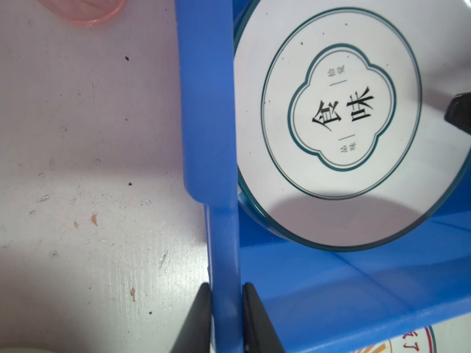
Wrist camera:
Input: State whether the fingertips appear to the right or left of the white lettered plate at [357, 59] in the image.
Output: left
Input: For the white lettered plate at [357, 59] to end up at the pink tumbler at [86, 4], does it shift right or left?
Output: left
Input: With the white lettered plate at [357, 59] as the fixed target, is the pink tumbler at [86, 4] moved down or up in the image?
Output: down
